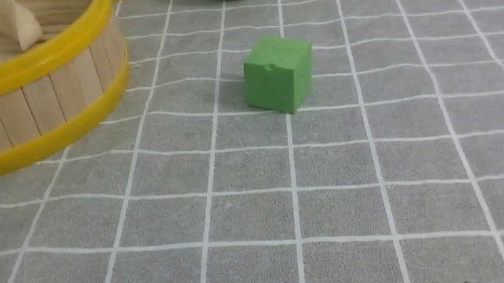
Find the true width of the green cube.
About 4.6 centimeters.
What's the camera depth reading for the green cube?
About 35.8 centimeters.
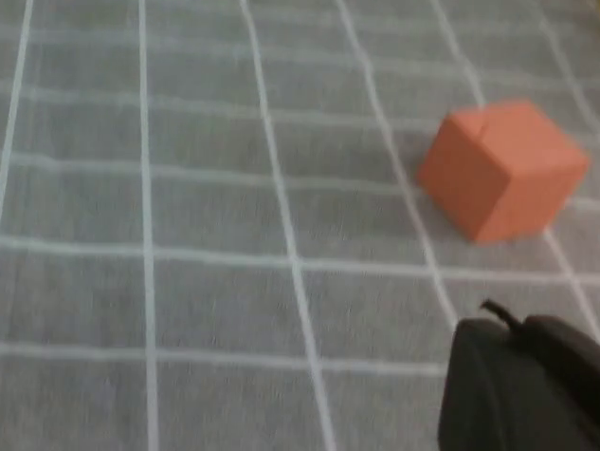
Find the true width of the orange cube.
About 5.3 centimeters.
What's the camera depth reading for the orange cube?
About 27.8 centimeters.
